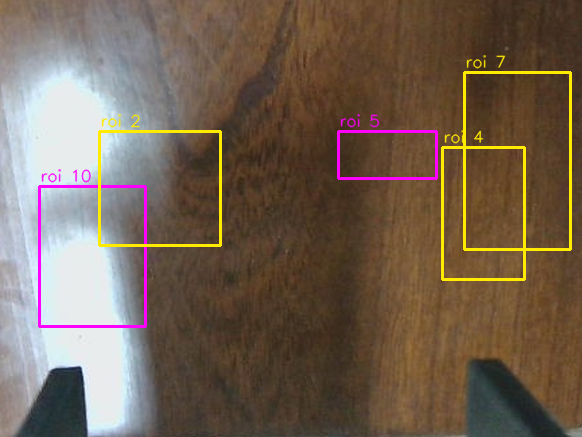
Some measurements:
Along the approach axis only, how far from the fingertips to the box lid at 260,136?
7.3 cm
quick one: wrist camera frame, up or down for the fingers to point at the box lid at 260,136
Up
